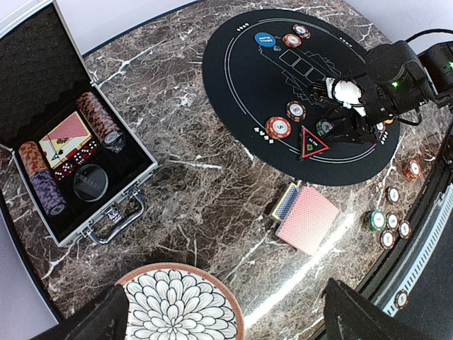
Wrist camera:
[INFO] the red triangle at 313,139 left/right of gripper: right
[INFO] the patterned plate at 178,302 left/right of gripper: left
[INFO] wrist-cam vertical offset from the gripper's centerline to the patterned plate at 178,302: 21.7 centimeters down
[INFO] gripper advance to level with the patterned plate at 178,302: 14.7 centimeters
[INFO] the red triangle at 313,139 approach depth from the jaw tips: 34.4 centimeters
